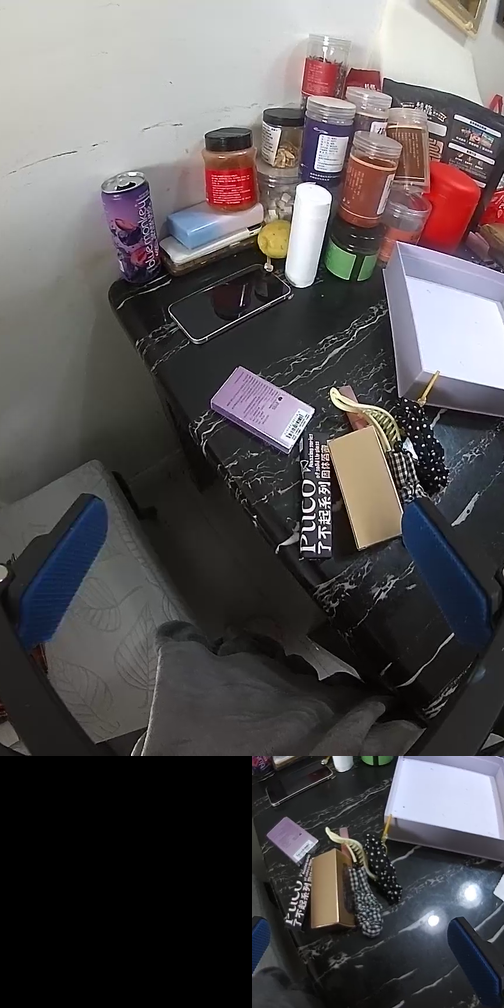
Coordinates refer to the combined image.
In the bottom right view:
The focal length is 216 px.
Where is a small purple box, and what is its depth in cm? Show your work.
Position in the image: (292, 838)
Edge pixels: (281, 851), (301, 827)
Size in the image = √((301 - 281)² + (851 - 827)²) = 31 px
Physical size ≈ 5.2 cm
Depth = focal length × physical size / size in the image = 216 × 5.2 / 31 = 36.2 cm
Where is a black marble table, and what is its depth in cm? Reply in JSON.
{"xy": [416, 950], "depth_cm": 25.6}
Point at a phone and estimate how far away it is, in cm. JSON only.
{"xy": [298, 783], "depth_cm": 42.6}
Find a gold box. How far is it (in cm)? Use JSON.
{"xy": [329, 891], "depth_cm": 26.1}
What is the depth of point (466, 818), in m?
0.34
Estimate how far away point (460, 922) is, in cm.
9.6
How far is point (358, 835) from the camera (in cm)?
35.2
